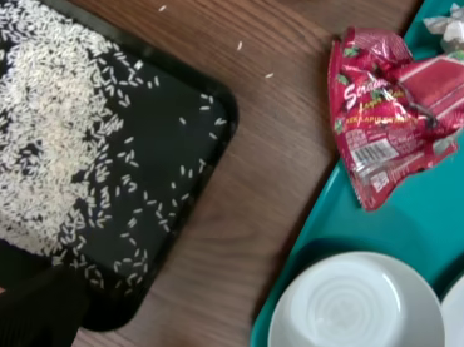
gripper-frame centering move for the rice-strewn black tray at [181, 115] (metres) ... 0.071 left, 0.044 down
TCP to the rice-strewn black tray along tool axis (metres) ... 0.213
